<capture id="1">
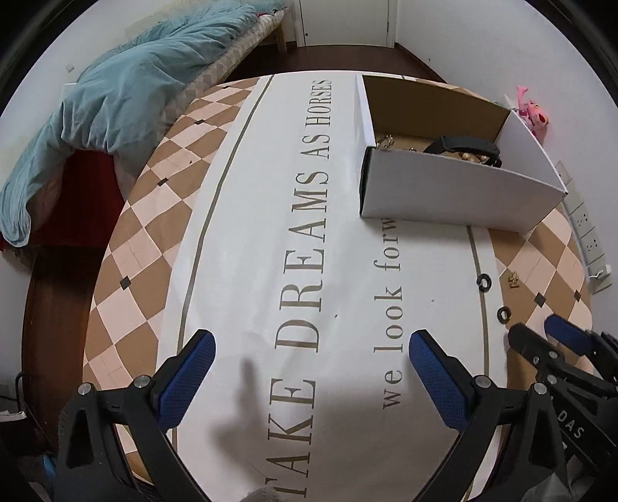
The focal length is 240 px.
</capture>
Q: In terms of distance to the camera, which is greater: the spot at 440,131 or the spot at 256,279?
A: The spot at 440,131.
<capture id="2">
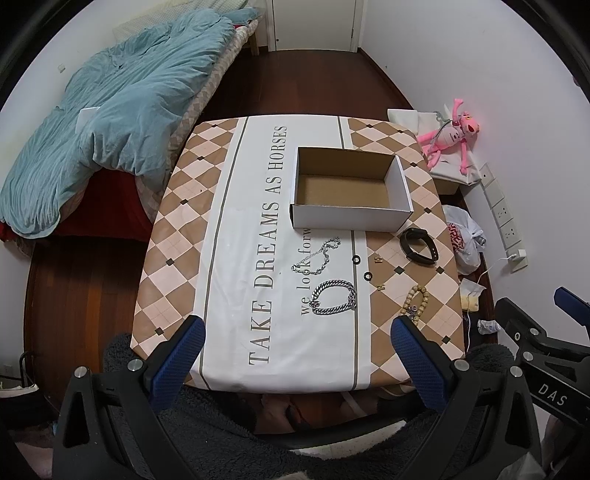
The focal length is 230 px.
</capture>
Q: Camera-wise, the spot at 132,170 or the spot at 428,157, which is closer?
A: The spot at 132,170.
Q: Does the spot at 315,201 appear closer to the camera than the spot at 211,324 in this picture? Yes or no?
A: No.
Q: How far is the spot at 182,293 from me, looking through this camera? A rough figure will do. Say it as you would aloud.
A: Thirty-three centimetres.
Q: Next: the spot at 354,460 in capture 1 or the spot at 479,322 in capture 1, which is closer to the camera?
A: The spot at 354,460 in capture 1.
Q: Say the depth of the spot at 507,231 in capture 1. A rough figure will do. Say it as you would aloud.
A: Sixteen centimetres.
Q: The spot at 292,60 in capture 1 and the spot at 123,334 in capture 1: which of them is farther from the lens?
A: The spot at 292,60 in capture 1.
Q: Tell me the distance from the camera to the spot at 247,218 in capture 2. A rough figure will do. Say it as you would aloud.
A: Thirty-seven centimetres.
